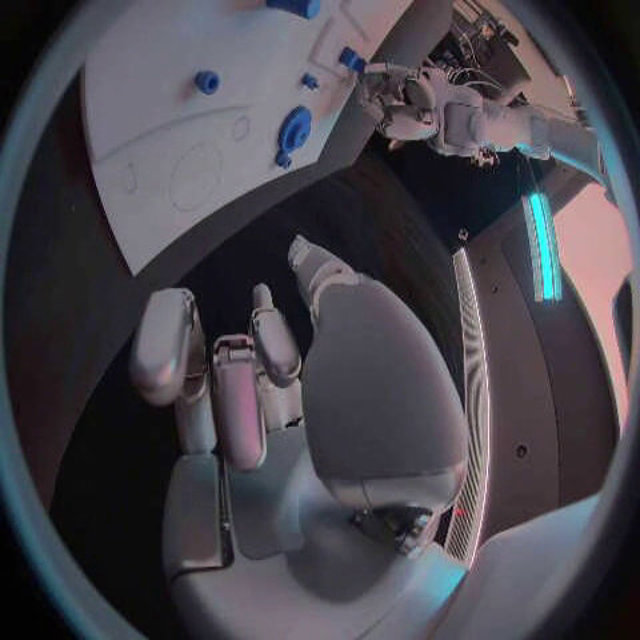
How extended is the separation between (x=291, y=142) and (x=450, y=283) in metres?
2.14

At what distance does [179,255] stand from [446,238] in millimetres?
2957

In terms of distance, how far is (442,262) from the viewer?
1735 millimetres

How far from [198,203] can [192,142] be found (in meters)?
0.06

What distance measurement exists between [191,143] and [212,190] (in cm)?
6.4

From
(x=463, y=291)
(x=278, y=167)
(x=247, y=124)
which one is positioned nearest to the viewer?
(x=247, y=124)

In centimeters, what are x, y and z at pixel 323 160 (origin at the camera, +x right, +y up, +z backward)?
(2.2, 32.4, -39.0)

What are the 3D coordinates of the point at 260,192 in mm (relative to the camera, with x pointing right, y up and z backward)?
(-92, 175, -272)

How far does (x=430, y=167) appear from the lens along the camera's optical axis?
1695 mm

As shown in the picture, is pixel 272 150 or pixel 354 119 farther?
pixel 354 119

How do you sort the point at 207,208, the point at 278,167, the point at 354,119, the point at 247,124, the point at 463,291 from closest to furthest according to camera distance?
the point at 247,124 → the point at 207,208 → the point at 278,167 → the point at 354,119 → the point at 463,291

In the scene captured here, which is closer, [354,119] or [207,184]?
[207,184]

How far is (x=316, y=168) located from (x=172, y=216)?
372mm

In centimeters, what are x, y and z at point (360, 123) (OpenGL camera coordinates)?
(12.9, 44.2, -38.2)

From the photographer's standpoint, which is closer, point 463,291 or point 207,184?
point 207,184

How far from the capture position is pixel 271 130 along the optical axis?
17.2cm

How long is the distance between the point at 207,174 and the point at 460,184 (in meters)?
2.76

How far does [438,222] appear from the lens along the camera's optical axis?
2.04 meters

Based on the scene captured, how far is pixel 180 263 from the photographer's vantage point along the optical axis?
0.20m

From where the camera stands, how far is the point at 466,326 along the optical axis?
56.41 inches

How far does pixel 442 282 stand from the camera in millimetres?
1536

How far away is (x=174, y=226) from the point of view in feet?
0.48

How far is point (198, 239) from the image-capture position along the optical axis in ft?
0.67
